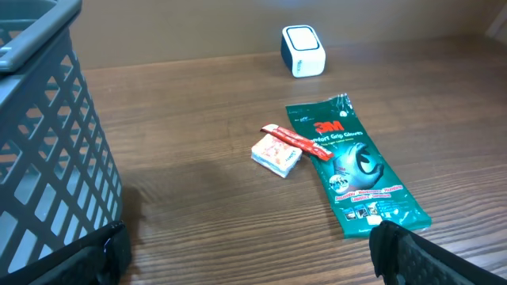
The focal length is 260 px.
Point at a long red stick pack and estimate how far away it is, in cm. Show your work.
Location: (279, 131)
Endpoints: (265, 125), (331, 157)
Size in pixels = √((331 − 265)² + (157 − 125)²) = 73 px
Physical size ≈ 14.2 cm
Depth = focal length × physical size / size in pixels = 260 × 14.2 / 73 = 50.6 cm
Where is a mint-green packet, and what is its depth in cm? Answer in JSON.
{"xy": [370, 197], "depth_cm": 38.8}
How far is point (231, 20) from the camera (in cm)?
67.0
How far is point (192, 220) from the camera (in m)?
0.375
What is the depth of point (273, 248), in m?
0.350
